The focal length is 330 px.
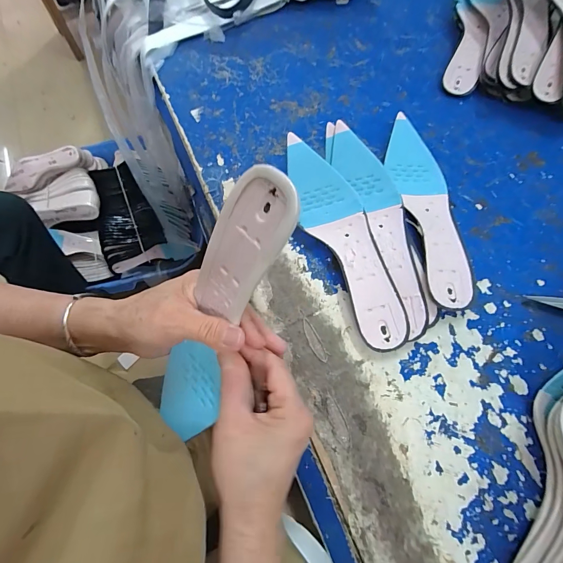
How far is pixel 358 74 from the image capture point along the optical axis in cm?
50.6

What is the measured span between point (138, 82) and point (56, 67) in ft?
4.720

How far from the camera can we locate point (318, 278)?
1.216ft

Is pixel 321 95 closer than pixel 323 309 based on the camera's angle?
No

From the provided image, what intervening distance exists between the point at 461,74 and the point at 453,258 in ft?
1.021

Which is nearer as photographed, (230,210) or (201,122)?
(230,210)

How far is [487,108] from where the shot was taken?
0.461 m

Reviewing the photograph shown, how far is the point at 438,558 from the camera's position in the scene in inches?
10.48

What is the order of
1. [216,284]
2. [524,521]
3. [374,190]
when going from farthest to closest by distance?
[374,190], [524,521], [216,284]

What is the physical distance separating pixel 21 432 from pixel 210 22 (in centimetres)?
64.3

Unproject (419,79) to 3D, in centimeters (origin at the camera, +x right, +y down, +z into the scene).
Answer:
(21.0, -30.8, 49.7)

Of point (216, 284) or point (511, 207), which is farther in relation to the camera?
point (511, 207)

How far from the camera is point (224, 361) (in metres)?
0.238

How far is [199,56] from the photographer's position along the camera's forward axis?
53.4 cm

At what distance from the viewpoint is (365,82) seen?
1.634 feet

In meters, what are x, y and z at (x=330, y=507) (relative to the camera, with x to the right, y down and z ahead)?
(0.054, 0.252, 0.362)

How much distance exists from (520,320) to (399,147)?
0.243 m

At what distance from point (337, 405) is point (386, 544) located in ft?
0.372

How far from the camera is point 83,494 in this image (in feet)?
0.541

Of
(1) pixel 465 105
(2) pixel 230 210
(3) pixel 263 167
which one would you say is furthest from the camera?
(1) pixel 465 105

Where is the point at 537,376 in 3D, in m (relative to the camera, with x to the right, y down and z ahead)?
(0.250, 0.093, 0.318)

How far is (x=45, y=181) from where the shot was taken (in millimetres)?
964

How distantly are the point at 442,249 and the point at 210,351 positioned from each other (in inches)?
10.39
